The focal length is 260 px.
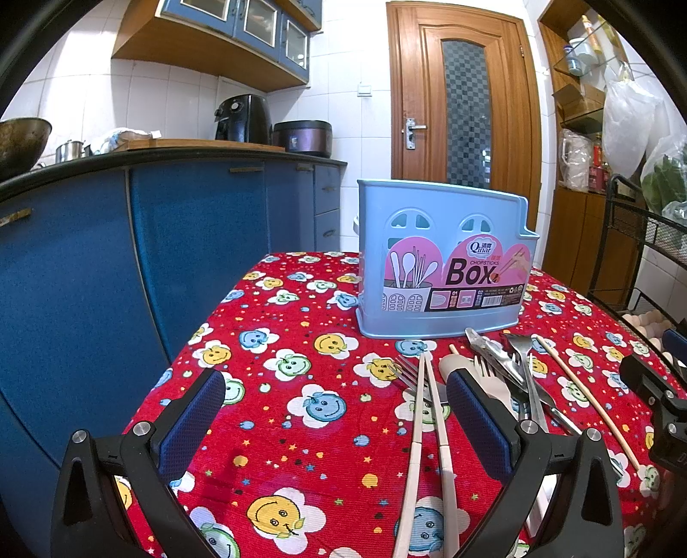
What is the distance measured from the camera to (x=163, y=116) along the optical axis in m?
0.74

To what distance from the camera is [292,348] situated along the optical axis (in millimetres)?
232

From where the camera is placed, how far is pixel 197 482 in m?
0.11

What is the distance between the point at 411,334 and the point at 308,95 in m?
1.63

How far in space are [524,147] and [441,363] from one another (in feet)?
4.94

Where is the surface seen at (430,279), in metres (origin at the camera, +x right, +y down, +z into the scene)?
(0.080, -0.012, 0.220)

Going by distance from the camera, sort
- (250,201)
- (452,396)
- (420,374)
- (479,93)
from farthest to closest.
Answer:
(479,93) → (250,201) → (420,374) → (452,396)

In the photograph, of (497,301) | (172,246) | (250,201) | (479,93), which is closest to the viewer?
(497,301)

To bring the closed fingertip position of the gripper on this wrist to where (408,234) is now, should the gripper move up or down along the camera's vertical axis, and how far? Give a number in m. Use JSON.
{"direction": "up", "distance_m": 0.082}

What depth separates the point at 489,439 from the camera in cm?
6.7

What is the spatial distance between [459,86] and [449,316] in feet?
4.88

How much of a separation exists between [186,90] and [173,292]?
3.373 feet

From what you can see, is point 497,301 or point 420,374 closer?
point 420,374

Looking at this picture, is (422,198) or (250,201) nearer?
(422,198)

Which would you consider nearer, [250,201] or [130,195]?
[130,195]

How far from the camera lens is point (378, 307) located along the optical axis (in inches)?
9.33

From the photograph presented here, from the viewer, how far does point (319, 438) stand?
0.477ft

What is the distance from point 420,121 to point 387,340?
1.39m

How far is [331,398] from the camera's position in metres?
0.18

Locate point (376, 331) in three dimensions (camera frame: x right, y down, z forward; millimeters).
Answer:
(36, 37, 248)

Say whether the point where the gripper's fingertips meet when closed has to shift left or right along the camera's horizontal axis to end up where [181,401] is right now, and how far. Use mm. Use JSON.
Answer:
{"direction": "left", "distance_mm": 57}

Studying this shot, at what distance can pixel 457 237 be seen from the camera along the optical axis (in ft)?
0.67

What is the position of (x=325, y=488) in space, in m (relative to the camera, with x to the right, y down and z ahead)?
(-0.007, 0.104, 0.113)

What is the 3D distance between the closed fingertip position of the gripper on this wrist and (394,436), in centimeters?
6.7

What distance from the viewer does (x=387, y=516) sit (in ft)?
0.31

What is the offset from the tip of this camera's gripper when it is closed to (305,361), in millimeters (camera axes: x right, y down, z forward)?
(-27, 23, 85)

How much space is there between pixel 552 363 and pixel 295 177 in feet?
3.25
